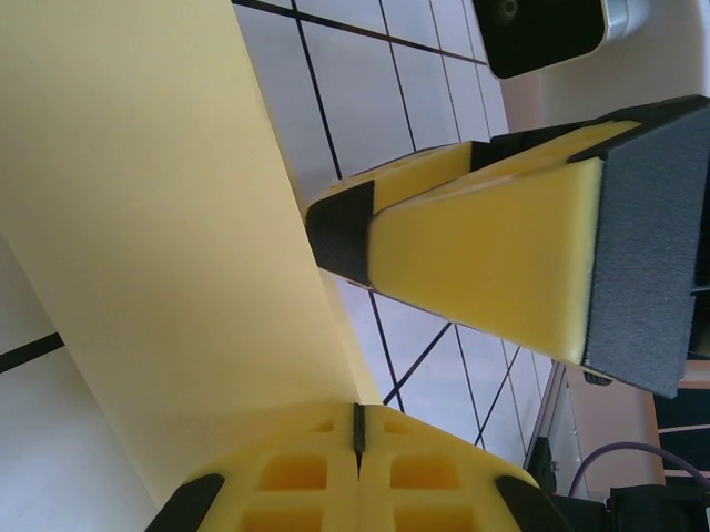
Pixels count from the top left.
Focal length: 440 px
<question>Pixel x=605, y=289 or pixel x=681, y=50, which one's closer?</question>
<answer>pixel x=605, y=289</answer>
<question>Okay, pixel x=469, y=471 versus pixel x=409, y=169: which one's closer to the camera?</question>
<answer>pixel x=469, y=471</answer>
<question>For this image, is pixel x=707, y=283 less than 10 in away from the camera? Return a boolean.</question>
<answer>true</answer>
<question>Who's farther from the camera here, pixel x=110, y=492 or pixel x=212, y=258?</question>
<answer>pixel x=110, y=492</answer>
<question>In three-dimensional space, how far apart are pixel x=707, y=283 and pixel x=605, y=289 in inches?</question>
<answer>1.9</answer>
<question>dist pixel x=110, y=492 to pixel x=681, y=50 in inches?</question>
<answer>7.6</answer>
